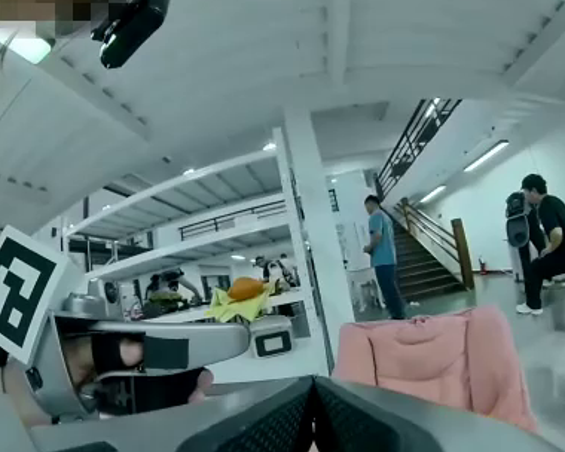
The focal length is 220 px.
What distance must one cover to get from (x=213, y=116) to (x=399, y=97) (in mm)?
1796

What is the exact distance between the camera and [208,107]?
2.187 metres

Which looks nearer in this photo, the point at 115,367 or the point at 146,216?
the point at 115,367

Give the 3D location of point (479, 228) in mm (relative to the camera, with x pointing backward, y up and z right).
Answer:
(-3459, 128, 3826)

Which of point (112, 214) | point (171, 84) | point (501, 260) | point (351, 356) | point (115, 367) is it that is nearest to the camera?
point (115, 367)

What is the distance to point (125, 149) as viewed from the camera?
2185mm

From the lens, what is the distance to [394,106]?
404.3 centimetres

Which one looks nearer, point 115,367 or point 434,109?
point 115,367

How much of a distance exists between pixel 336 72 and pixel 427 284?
358.3 cm

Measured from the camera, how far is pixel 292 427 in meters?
0.072

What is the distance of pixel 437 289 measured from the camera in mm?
3190

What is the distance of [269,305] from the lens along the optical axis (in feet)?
3.770

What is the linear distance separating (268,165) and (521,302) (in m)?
3.155

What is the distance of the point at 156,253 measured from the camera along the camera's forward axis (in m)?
1.370

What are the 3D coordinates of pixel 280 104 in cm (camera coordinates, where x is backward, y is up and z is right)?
(-210.7, 116.1, -4.2)

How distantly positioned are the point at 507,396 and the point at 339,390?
71.2 centimetres

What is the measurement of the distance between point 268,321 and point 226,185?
1019 mm

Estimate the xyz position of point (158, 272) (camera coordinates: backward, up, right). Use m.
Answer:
(-1.934, -0.388, -1.143)

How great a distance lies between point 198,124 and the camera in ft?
7.334

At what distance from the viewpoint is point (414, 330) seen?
26.60 inches

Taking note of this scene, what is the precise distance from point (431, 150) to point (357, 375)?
14.552ft

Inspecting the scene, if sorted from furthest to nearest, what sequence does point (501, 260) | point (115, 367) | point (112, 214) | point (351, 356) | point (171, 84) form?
point (501, 260) → point (171, 84) → point (112, 214) → point (351, 356) → point (115, 367)
